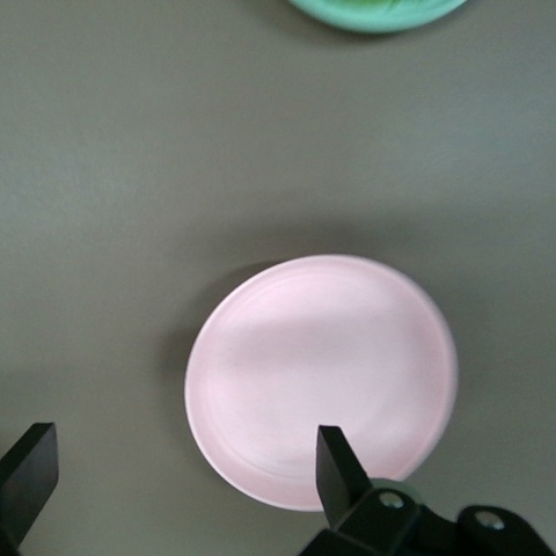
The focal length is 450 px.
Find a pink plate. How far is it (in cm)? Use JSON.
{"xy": [324, 338], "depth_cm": 34.9}
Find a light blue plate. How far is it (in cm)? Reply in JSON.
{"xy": [371, 17], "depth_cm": 30.3}
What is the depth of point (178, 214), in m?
0.333
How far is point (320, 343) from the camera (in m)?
0.350
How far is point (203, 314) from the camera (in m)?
0.347
